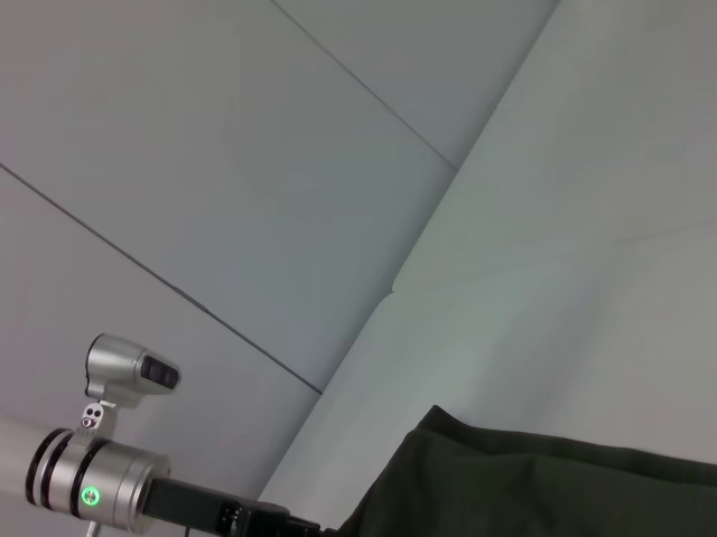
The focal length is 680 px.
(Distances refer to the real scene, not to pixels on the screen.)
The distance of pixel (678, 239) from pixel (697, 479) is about 7.7 in.
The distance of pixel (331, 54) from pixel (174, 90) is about 8.8 in.
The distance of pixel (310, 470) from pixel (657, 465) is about 17.4 in.
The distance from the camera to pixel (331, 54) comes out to 36.9 in.
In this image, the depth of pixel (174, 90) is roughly 33.1 in.
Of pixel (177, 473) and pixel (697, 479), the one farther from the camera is pixel (177, 473).
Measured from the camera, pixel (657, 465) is 14.3 in away.
